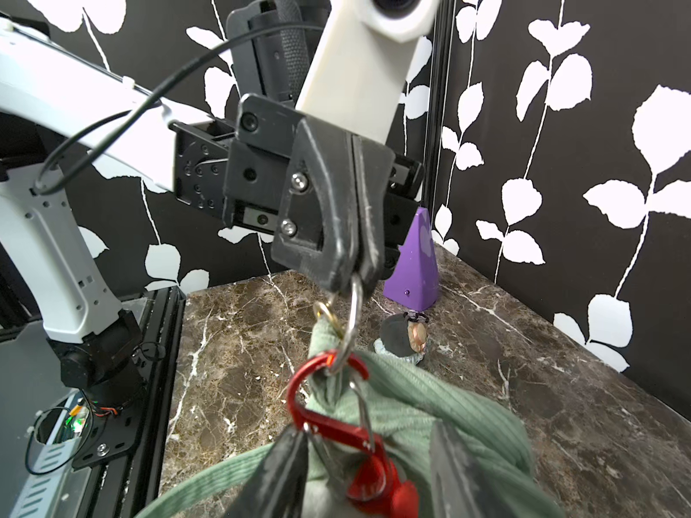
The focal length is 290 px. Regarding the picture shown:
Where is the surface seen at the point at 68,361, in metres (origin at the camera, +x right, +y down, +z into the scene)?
(-0.354, 0.124, 0.395)

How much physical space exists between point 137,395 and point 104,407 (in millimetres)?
39

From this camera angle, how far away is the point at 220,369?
0.523m

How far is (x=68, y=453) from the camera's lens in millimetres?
407

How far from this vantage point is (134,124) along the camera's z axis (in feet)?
0.698

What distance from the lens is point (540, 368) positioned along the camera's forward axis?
18.79 inches

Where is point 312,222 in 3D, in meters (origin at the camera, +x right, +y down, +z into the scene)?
(-0.014, -0.015, 0.132)

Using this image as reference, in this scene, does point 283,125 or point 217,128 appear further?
point 217,128

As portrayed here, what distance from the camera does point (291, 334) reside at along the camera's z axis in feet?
1.915

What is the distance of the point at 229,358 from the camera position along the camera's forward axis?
54.2cm

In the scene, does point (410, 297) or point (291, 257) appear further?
point (410, 297)

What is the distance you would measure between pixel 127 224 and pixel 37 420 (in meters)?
0.366

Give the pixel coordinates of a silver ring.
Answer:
[355,309]

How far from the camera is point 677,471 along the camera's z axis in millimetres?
333

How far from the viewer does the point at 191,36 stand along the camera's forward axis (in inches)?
23.01

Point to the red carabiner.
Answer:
[331,404]

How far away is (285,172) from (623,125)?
55.0 centimetres

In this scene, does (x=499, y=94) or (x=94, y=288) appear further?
(x=499, y=94)

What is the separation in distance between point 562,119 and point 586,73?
6.8cm
